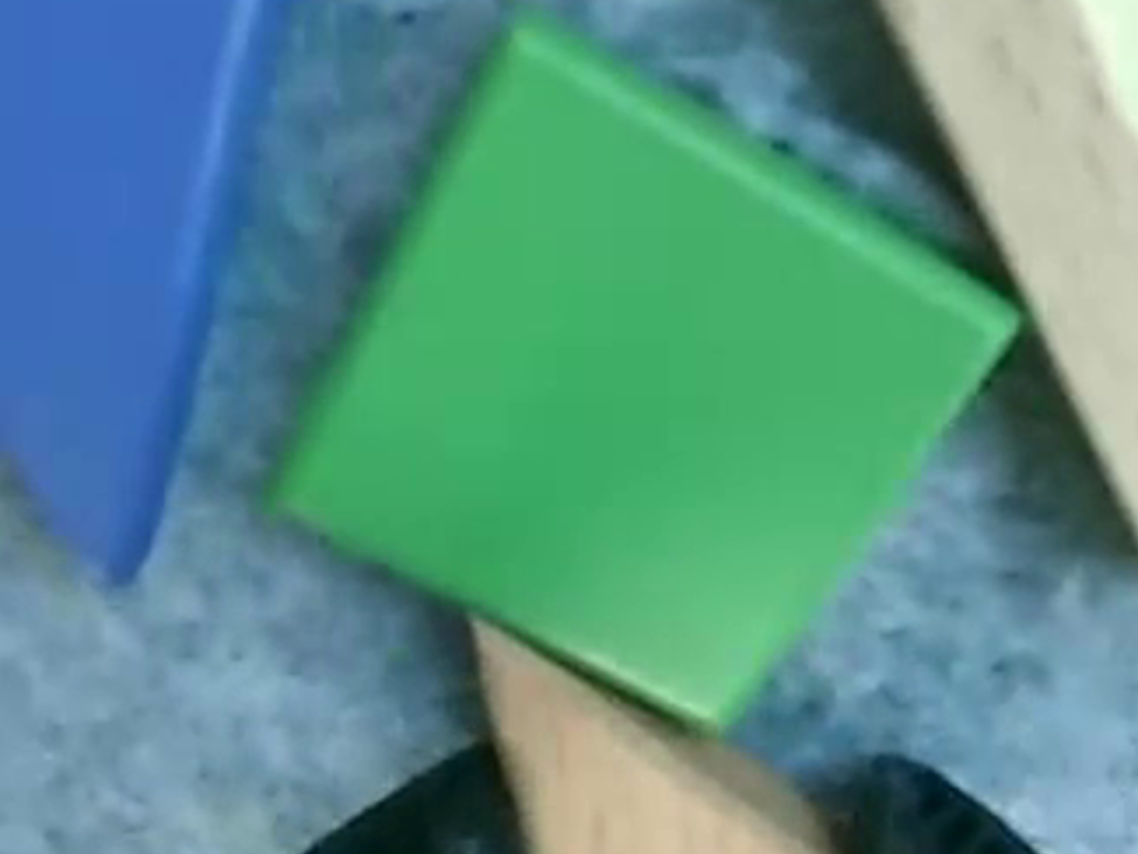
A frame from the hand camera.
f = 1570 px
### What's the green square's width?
3 centimetres

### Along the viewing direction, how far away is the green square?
10 centimetres

